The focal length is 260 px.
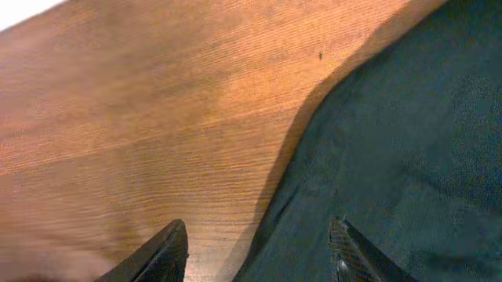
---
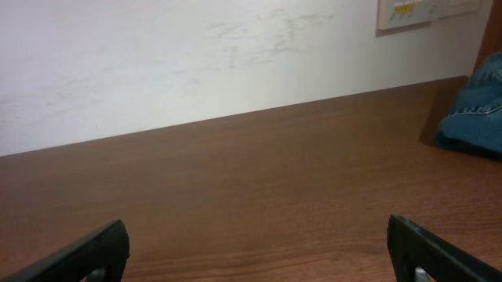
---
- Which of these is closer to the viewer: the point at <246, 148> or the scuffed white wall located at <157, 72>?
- The point at <246, 148>
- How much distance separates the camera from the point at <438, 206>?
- Around 29.6 cm
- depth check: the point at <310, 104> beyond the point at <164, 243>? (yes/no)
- Yes
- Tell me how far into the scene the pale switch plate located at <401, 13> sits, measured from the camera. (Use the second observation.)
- Around 53.9 cm
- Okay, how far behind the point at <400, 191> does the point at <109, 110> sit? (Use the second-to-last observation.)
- Around 5.9 cm
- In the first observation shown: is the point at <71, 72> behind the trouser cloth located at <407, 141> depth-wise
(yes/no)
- Yes
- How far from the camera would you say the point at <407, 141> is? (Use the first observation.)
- Around 17.9 cm
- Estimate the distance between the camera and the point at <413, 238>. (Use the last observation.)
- Around 7.8 cm
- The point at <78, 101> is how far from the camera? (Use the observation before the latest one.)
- Around 25.1 cm
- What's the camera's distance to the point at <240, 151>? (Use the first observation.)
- Around 21.3 cm
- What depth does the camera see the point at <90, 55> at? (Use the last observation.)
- Around 53.6 cm
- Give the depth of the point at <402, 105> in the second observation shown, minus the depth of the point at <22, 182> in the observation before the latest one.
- 24.9 cm
